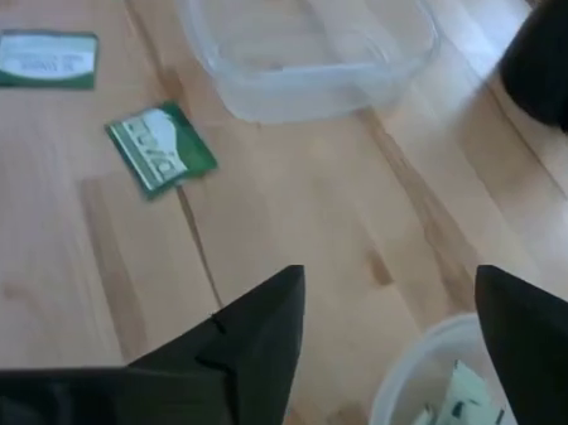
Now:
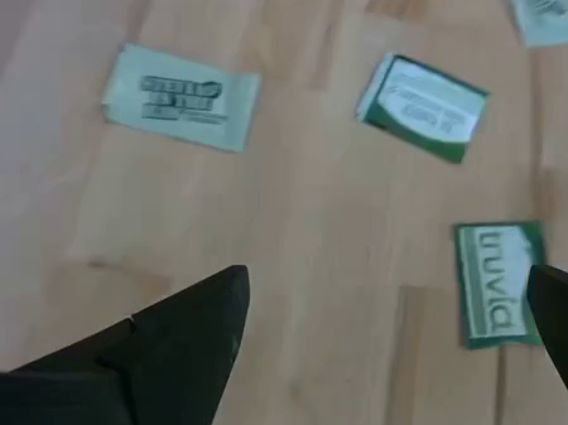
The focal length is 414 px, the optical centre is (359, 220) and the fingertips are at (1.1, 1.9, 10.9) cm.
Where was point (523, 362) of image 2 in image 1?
[199, 193]
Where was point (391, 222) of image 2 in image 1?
[49, 143]
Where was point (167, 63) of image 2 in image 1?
out of view
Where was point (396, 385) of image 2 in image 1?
[102, 246]
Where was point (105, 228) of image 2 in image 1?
out of view
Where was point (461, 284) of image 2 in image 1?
[127, 160]
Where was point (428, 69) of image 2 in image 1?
[34, 34]
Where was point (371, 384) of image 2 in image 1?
[79, 254]
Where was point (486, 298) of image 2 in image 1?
[149, 160]
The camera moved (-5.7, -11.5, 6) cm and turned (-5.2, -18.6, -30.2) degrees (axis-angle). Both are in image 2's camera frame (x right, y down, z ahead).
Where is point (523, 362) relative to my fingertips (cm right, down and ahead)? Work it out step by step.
Same point in image 1: (199, 193)
Lens distortion: small
Corrected for the turn = (199, 193) rotated by (5.2, 18.6, 30.2) degrees = (376, 119)
Parallax in y = 119 - 362 = -243 px
Pixels from centre = 119 - 220 = -101 px
Depth = (focal length * move down - pixels from centre * move ahead) / parallax = (414 * (-11.5) - (-101) * 6) / (-243) = (-4761 - (-606)) / (-243) = -4155 / (-243) = 17.1 cm
Right of the camera = (x - centre x) * depth / focal length = (523 - 359) * 17.1 / 414 = 6.8 cm
Down from the camera = (y - centre y) * depth / focal length = (362 - 220) * 17.1 / 414 = 5.9 cm
Offset = (right, down, depth) - fingertips = (6.8, 5.9, 17.1) - (1.1, 1.9, 10.9) = (5.7, 4.0, 6.2) cm
Between the fingers? no
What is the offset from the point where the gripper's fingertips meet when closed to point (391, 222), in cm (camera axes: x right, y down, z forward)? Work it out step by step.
Same point in image 1: (49, 143)
Lens distortion: small
Corrected for the turn = (49, 143) rotated by (5.2, 18.6, 30.2) degrees = (288, 20)
Parallax in y = 20 - 222 = -202 px
Pixels from centre = 20 - 220 = -200 px
Depth = (focal length * move down - pixels from centre * move ahead) / parallax = (414 * (-11.5) - (-200) * 6) / (-202) = (-4761 - (-1200)) / (-202) = -3561 / (-202) = 17.6 cm
Right of the camera = (x - centre x) * depth / focal length = (391 - 359) * 17.6 / 414 = 1.4 cm
Down from the camera = (y - centre y) * depth / focal length = (222 - 220) * 17.6 / 414 = 0.1 cm
Offset = (right, down, depth) - fingertips = (1.4, 0.1, 17.6) - (1.1, 1.9, 10.9) = (0.3, -1.8, 6.7) cm
Between the fingers? no
